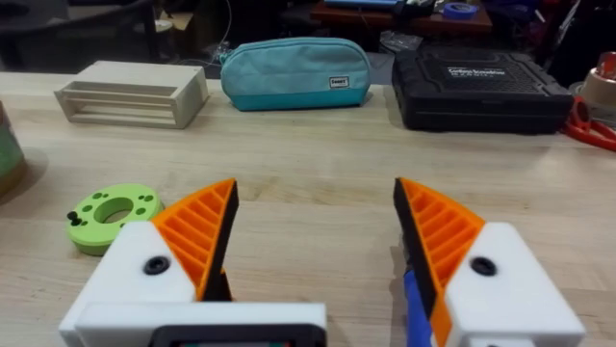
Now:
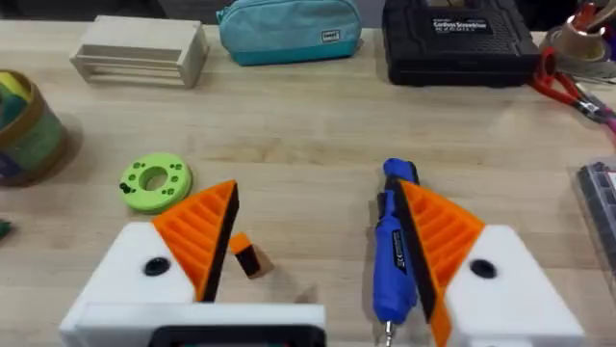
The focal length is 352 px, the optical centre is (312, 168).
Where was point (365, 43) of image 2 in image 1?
[375, 96]
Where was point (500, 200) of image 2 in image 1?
[564, 250]
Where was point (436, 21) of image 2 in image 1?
[451, 68]
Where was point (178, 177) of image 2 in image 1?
[145, 210]
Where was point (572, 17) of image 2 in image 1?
[594, 69]
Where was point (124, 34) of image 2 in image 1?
[120, 74]
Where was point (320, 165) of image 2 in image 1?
[327, 205]
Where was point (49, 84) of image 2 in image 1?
[26, 121]
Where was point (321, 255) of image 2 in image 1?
[329, 316]
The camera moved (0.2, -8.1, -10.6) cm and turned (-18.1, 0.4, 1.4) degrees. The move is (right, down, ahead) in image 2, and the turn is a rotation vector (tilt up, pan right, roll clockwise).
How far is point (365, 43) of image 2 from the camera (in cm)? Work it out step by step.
Same point in image 1: (375, 96)
Lens distortion: small
Without the rotation = (375, 96) rotated by (18.1, -0.4, -1.4) degrees = (377, -34)
Disparity in y = -34 − 43 = -77 px
Pixels from centre = -34 − 168 = -202 px
Depth = (focal length × move down − pixels from centre × move ahead) / disparity = (352 × (-8.1) − (-202) × (-10.6)) / (-77) = (-2851.2 − 2141.2) / (-77) = -4992.4 / (-77) = 64.8 cm
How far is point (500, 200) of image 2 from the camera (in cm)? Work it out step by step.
Same point in image 1: (564, 250)
Lens distortion: small
Without the rotation = (564, 250) rotated by (18.1, -0.4, -1.4) degrees = (556, 131)
Disparity in y = 131 − 200 = -69 px
Pixels from centre = 131 − 168 = -37 px
Depth = (focal length × move down − pixels from centre × move ahead) / disparity = (352 × (-8.1) − (-37) × (-10.6)) / (-69) = (-2851.2 − 392.2) / (-69) = -3243.4 / (-69) = 47.0 cm
